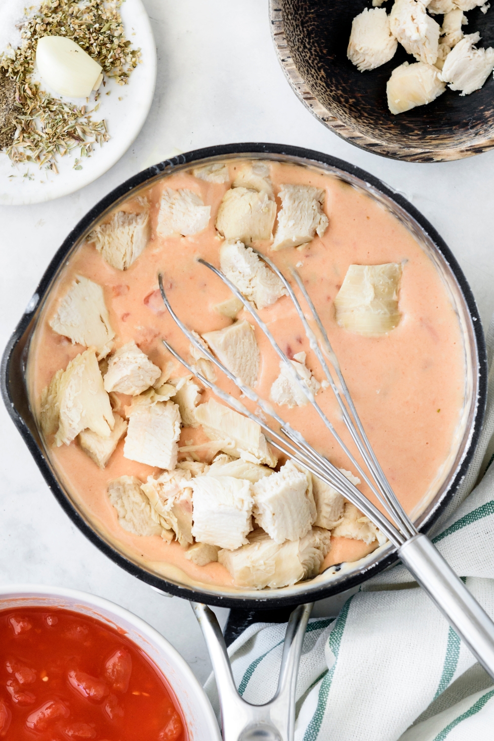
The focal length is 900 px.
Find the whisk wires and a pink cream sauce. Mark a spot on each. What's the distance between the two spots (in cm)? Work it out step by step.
Whisk wires: pixel (287, 431), depth ~ 42.8 cm
Pink cream sauce: pixel (369, 364), depth ~ 43.0 cm
Gap in the image plane ~ 5.1 cm
Depth gap = 43.0 - 42.8 = 0.2 cm
Straight-line distance = sqrt(gap in the image plane**2 + depth gap**2) = sqrt(5.1**2 + 0.2**2) = 5.1 cm
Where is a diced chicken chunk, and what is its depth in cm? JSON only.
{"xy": [275, 560], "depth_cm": 42.7}
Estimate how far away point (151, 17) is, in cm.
48.8
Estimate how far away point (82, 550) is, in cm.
49.3
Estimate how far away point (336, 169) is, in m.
0.416
